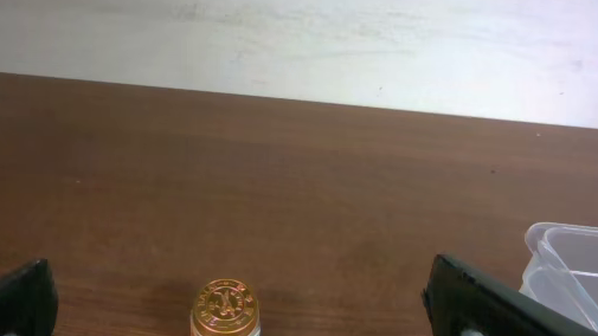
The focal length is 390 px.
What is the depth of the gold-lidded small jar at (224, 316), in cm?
22.7
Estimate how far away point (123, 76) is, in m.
0.653
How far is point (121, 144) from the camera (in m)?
0.475
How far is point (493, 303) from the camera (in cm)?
7.1
